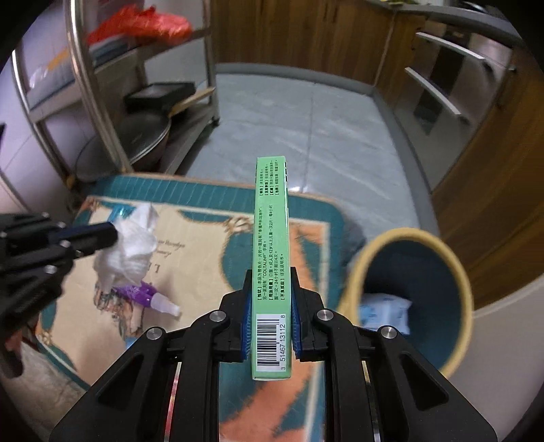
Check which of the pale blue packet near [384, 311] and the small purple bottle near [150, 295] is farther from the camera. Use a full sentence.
Between the pale blue packet near [384, 311] and the small purple bottle near [150, 295], the more distant from the lens is the pale blue packet.
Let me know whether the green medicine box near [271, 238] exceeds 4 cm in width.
No
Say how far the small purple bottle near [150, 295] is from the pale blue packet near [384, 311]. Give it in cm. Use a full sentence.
distance from the small purple bottle near [150, 295] to the pale blue packet near [384, 311] is roughly 43.0 cm
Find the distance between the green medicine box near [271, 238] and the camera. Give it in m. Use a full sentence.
Along the camera's viewing axis, the green medicine box near [271, 238] is 0.106 m out.
